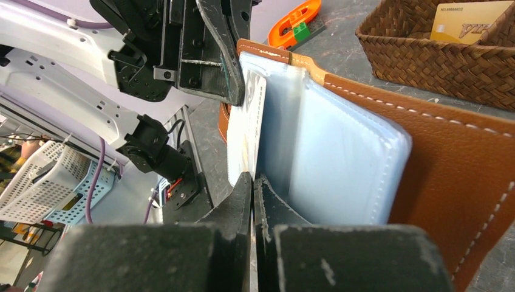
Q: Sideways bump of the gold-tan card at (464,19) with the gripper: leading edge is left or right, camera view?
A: Right.
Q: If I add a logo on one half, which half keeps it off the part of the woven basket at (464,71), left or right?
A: Left.
